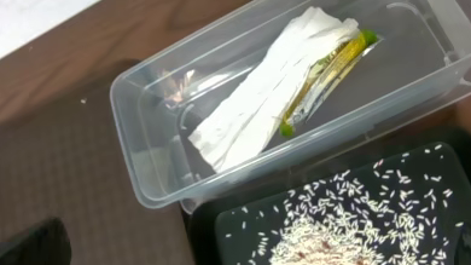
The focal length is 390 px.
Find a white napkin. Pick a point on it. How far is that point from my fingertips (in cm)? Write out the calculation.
Where the fingertips would meet: pixel (256, 253), depth ~ 9.5 cm
White napkin: pixel (230, 137), depth ~ 41.0 cm
Forward = object depth - fingertip depth = 41.0 - 9.5 = 31.5 cm
Right of the fingertips ~ -2.8 cm
Down from the fingertips ~ -0.6 cm
Total distance = sqrt(forward**2 + right**2 + down**2) = sqrt(31.5**2 + (-2.8)**2 + (-0.6)**2) = 31.6 cm
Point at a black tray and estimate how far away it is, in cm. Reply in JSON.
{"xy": [455, 161], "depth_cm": 35.6}
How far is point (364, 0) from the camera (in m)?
0.392
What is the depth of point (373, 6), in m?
0.405
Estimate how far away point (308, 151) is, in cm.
38.5
